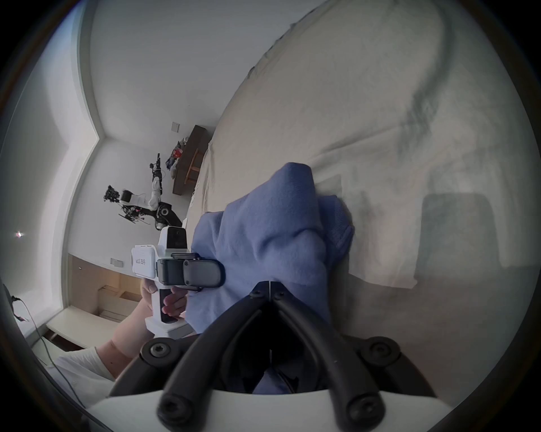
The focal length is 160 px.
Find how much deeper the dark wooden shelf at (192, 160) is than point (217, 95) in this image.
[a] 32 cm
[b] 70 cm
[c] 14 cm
[a] 32 cm
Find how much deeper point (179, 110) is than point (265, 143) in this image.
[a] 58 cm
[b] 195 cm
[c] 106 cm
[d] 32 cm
[c] 106 cm
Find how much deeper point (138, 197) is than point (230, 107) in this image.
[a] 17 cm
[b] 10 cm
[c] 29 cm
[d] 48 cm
[c] 29 cm
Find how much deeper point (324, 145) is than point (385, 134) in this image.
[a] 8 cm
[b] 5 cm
[b] 5 cm
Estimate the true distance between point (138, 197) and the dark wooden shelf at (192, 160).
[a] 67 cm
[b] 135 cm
[a] 67 cm
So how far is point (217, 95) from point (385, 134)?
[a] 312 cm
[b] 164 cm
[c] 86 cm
[b] 164 cm
